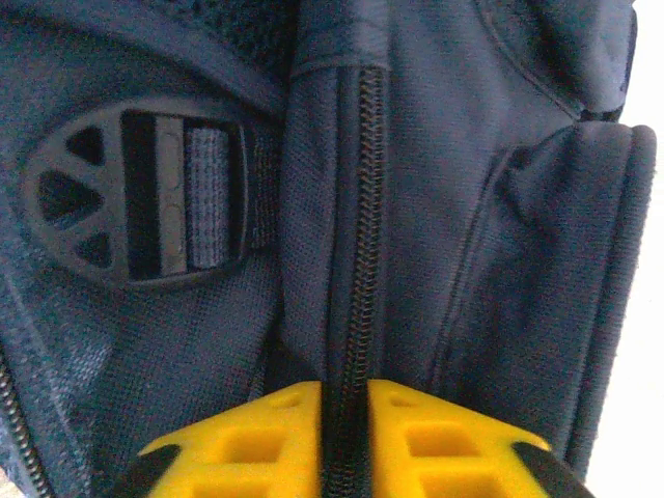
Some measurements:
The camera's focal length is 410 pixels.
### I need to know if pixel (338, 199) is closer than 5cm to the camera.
No.

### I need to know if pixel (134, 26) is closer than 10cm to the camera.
Yes.

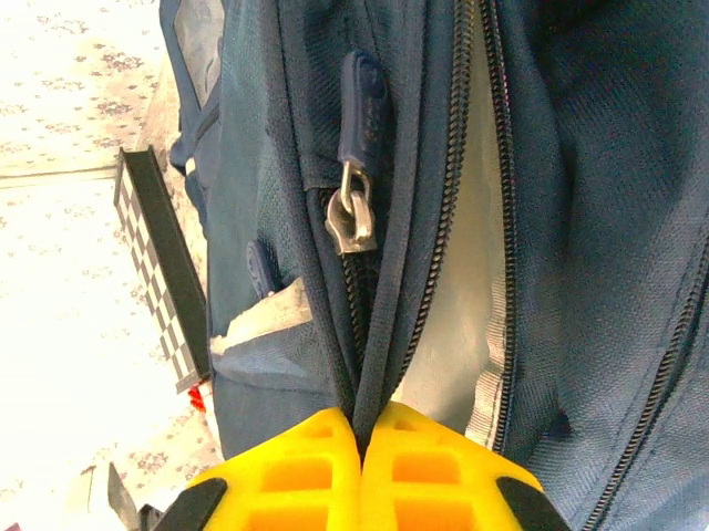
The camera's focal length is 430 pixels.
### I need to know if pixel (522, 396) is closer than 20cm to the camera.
Yes.

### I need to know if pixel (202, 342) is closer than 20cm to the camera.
No.

